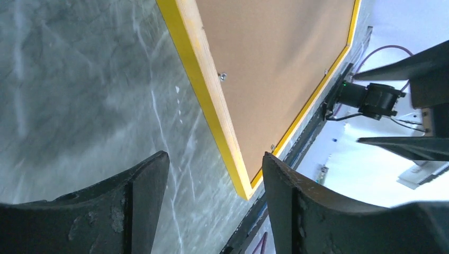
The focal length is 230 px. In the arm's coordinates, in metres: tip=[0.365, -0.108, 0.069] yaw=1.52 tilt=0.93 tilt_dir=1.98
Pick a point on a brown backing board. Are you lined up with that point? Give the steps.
Brown backing board: pixel (276, 39)
Going straight down, the gripper lands at: (158, 125)
Gap right in the picture ≈ 0.166 m
Gap up in the picture ≈ 0.047 m
Picture right, in the arm's axes = (cos(yaw), sin(yaw)) = (cos(1.52), sin(1.52)) = (0.051, 0.999)
Picture up, in the arm's axes = (-sin(yaw), cos(yaw)) = (-0.999, 0.051)
Move = gap right · picture right + gap up · picture up = 0.166 · (0.051, 0.999) + 0.047 · (-0.999, 0.051) = (-0.038, 0.168) m
Target = tip + move = (0.365, -0.108) + (-0.038, 0.168) = (0.327, 0.060) m
Distance to move = √((-0.038)² + 0.168²) = 0.172 m
Lined up (within 0.02 m)? 0.172 ≥ 0.02, so no
